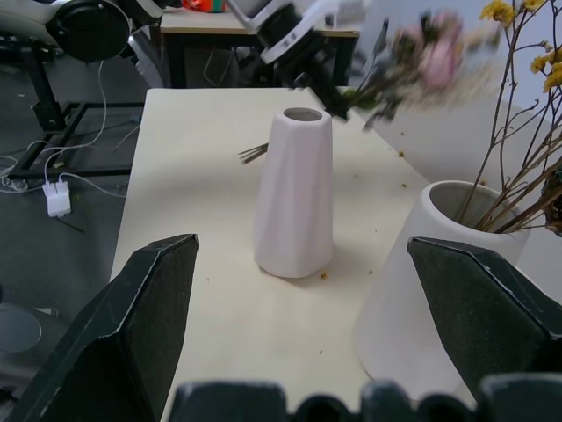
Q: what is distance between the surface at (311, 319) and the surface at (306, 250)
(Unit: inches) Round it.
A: 2
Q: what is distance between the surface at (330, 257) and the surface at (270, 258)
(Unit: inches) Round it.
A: 2
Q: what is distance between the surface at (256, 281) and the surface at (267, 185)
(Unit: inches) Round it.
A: 4
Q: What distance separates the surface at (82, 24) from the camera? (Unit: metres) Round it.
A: 0.31
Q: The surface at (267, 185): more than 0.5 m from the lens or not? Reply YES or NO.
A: NO
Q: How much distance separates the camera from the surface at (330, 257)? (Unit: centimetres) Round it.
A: 32
